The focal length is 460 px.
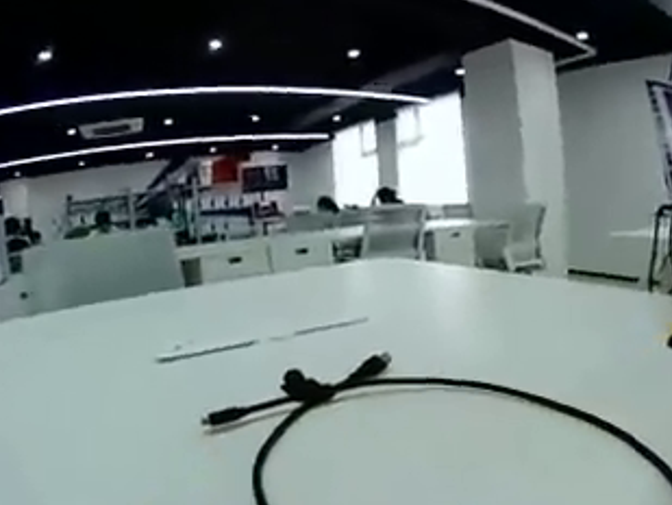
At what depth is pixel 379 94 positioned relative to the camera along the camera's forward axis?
5975 mm

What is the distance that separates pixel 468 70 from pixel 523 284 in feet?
14.452

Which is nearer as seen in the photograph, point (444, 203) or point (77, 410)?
point (77, 410)

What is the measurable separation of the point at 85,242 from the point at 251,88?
180.87 inches

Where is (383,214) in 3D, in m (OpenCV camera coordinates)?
(0.297, -0.239, 2.857)

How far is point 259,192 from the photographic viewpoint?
5.574 metres

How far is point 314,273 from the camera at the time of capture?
114.2 centimetres

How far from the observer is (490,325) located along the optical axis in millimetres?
559

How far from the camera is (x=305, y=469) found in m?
0.267

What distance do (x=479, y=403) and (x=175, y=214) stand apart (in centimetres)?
589.6

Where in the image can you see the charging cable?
(668, 469)

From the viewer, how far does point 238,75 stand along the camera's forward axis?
5.292m

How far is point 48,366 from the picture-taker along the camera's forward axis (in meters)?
0.515

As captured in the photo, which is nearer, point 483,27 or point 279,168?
point 483,27

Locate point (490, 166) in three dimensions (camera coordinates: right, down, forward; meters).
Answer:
(1.566, -0.906, 4.482)

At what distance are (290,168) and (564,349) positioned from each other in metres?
6.222

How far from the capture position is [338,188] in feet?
21.505

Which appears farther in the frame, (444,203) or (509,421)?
(444,203)

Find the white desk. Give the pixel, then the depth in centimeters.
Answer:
[18,486], 23.5 centimeters
